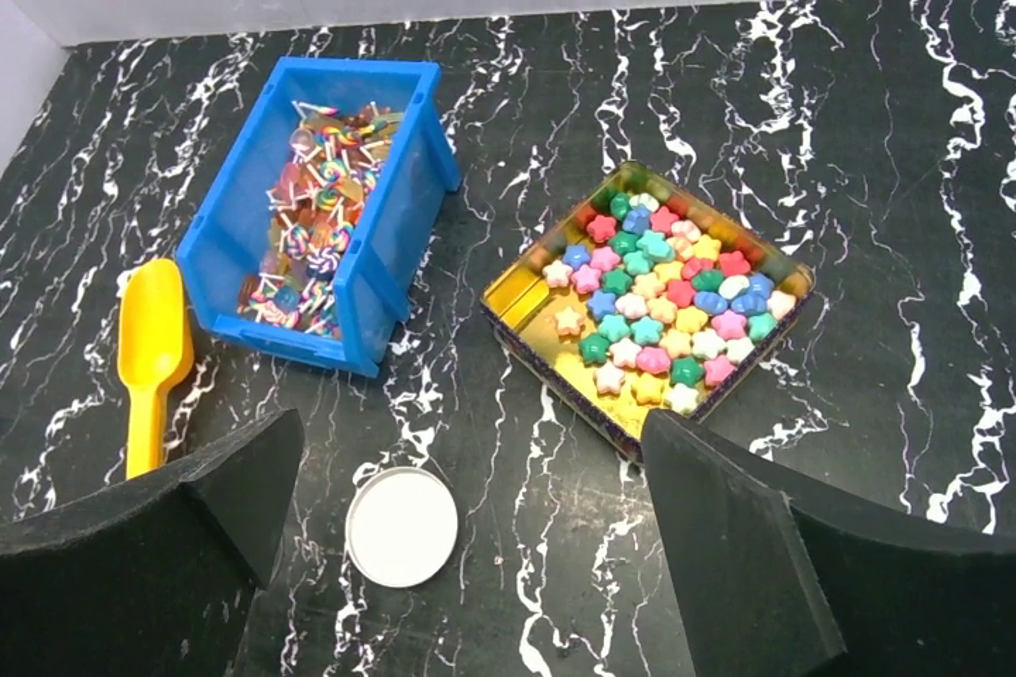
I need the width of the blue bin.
Approximately 17.3 centimeters.

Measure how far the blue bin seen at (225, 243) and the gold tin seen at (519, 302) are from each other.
Approximately 24.3 centimeters.

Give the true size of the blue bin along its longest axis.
Approximately 25.2 centimeters.

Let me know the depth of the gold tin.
Approximately 49.2 centimeters.

